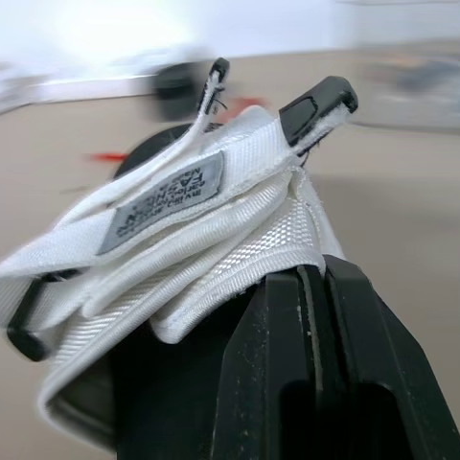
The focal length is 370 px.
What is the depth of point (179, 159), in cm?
12.5
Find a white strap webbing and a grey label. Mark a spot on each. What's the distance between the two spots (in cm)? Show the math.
White strap webbing: at (188, 239), depth ≈ 9.5 cm
Grey label: at (164, 206), depth ≈ 10.5 cm
Gap in the image plane ≈ 1.3 cm
Depth gap = 10.5 − 9.5 = 1.0 cm
Straight-line distance = √(gap in the image plane² + depth gap²) = √(1.3² + 1.0²) = 1.6 cm
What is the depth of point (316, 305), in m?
0.070
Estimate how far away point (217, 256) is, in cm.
9.6
